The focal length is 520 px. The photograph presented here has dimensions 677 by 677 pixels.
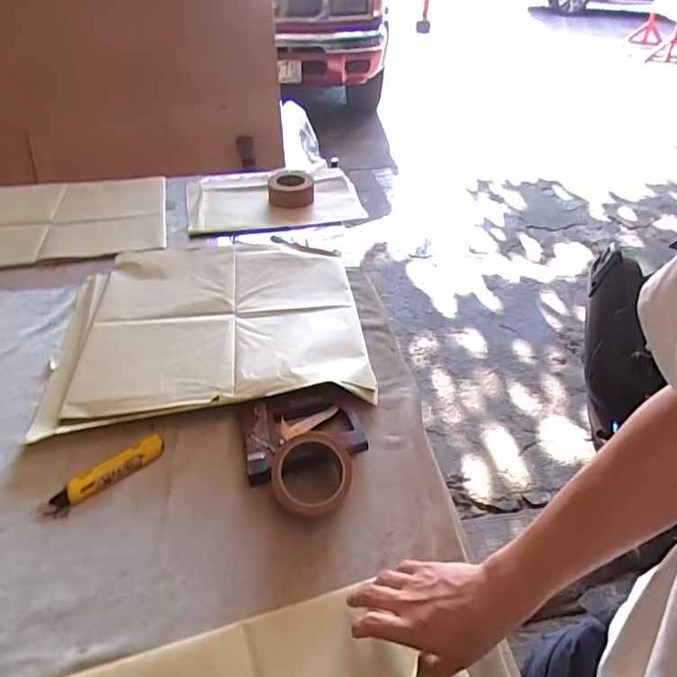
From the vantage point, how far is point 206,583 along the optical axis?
579mm

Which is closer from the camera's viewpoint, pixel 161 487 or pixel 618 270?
pixel 161 487

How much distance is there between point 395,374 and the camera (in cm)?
84.1

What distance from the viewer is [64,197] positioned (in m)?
1.28

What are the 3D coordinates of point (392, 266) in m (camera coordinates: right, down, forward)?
(0.258, -0.343, 2.477)

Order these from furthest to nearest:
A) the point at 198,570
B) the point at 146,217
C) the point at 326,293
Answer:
the point at 146,217
the point at 326,293
the point at 198,570

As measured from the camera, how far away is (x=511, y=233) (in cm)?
274.1

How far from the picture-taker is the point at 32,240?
45.57 inches

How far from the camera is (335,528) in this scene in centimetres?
63.9

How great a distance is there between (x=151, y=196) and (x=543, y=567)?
1.19m

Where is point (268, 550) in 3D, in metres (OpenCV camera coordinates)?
(-0.082, 0.248, 0.611)

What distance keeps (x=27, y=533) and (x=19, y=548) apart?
1.9 centimetres

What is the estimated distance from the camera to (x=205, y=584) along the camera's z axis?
578 mm

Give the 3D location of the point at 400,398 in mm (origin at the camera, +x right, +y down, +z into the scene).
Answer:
(94, 91, 798)

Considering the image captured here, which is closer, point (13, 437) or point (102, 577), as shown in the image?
point (102, 577)

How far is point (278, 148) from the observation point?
2245mm

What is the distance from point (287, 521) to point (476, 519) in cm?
102.4

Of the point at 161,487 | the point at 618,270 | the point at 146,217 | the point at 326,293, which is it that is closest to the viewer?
the point at 161,487

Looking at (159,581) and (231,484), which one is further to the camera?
(231,484)

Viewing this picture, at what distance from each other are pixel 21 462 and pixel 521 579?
614 mm

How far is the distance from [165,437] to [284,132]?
1847mm

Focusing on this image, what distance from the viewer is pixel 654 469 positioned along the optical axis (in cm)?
41.7

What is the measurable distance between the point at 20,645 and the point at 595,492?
1.865 ft
